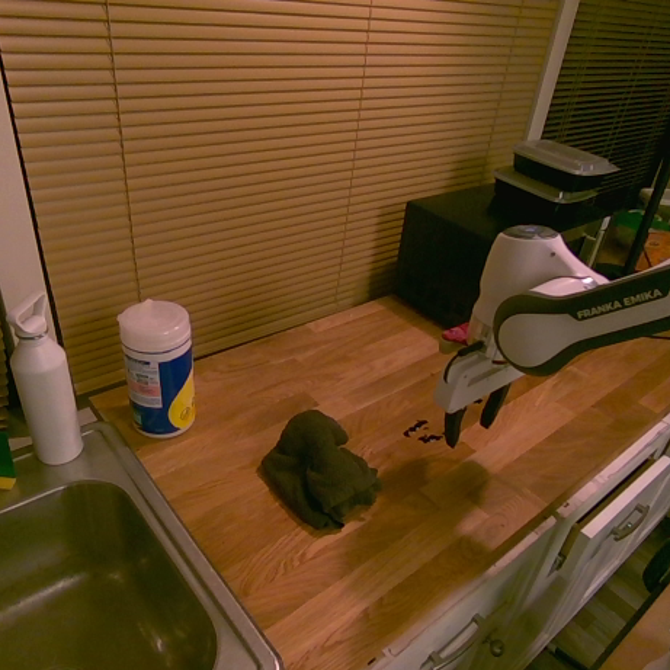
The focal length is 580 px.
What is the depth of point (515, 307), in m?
0.659
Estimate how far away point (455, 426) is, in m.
0.872
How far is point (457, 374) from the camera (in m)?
0.787
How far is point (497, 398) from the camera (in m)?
0.915
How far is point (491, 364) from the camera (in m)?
0.818
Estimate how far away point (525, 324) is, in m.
0.645
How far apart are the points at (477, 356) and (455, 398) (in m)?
0.067
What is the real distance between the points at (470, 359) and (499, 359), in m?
0.039
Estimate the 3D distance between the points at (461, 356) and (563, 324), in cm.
17.8
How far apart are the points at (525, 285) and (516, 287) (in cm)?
1.1
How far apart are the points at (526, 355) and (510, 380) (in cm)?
23.9
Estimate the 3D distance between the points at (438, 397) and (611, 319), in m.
0.280
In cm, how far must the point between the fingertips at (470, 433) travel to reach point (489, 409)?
5.1
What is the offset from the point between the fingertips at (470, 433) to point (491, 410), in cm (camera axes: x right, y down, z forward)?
3.5, -3.7, 0.1
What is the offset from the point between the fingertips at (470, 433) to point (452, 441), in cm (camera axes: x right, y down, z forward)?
-3.7, 0.6, -3.7
